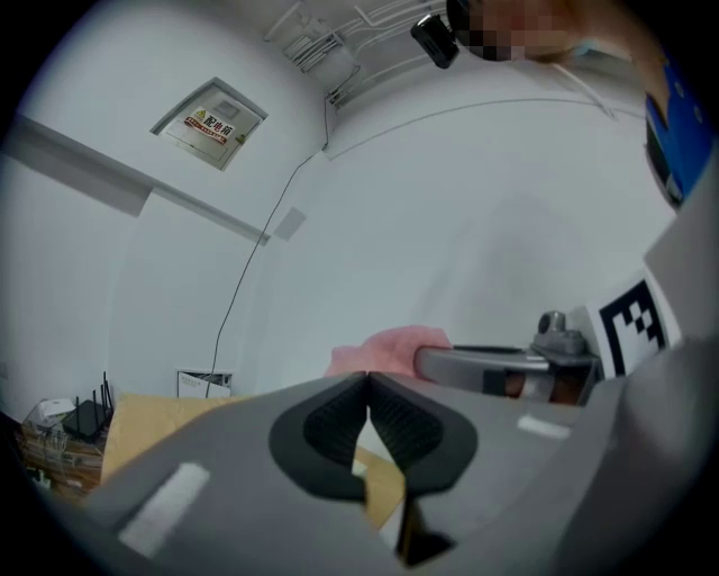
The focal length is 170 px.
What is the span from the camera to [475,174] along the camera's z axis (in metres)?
0.442

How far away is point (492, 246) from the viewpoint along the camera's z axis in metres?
0.377

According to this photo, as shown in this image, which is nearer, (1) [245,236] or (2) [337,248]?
(2) [337,248]

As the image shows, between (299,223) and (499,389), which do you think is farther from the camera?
(299,223)

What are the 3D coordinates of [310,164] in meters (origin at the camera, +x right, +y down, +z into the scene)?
(-0.338, -0.805, 0.937)

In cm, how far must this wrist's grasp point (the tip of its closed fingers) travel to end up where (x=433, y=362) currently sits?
5.1

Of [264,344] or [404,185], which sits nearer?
[404,185]

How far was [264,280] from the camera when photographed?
861 mm

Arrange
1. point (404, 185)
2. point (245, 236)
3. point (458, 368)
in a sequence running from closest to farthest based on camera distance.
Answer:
point (458, 368), point (404, 185), point (245, 236)

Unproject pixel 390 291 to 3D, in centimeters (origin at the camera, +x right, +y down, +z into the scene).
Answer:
(8.4, 1.1, 50.7)

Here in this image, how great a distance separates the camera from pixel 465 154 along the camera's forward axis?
1.560ft

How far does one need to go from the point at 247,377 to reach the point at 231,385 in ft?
0.328

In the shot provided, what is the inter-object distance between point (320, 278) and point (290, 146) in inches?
38.03

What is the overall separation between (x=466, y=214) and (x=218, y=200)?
104.0cm

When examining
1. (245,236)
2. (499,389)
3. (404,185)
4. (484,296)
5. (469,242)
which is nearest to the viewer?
(499,389)

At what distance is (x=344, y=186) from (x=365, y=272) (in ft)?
1.776

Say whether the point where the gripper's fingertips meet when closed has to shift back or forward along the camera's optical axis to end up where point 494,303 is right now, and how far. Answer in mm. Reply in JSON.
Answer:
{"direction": "forward", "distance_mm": 235}

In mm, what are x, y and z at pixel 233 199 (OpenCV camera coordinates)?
(-653, -448, 677)

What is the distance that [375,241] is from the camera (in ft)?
1.940

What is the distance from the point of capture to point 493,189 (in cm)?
40.1

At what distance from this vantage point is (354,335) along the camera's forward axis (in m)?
0.531

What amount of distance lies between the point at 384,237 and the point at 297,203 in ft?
2.024

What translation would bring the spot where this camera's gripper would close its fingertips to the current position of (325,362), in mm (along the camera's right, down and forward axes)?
(-139, 209, 451)

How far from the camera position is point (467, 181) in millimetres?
452

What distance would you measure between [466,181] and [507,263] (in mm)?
311

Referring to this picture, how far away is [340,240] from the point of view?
0.693 metres

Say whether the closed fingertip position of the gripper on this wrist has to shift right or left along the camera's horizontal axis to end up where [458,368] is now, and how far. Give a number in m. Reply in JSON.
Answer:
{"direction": "right", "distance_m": 0.061}
